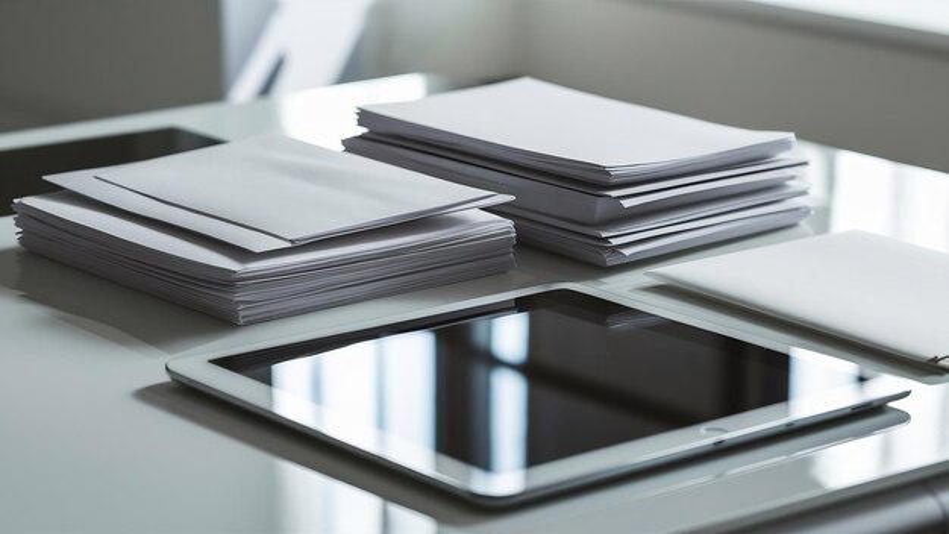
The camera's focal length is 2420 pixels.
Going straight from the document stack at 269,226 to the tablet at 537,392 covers nineteen centimetres.
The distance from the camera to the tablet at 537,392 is ninety-eight centimetres.
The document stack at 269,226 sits one hundred eleven centimetres from the camera.
